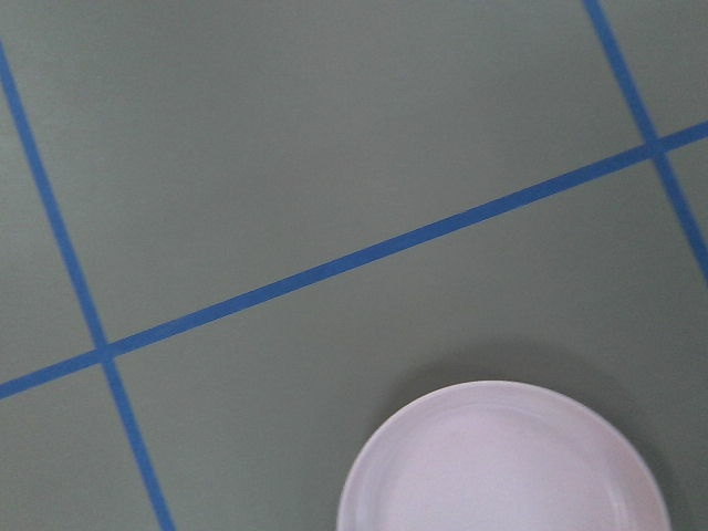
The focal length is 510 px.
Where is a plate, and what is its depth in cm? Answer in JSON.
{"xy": [478, 456], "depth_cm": 33.1}
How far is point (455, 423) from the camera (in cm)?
33.0
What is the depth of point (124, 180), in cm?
36.1
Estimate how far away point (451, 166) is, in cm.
34.4
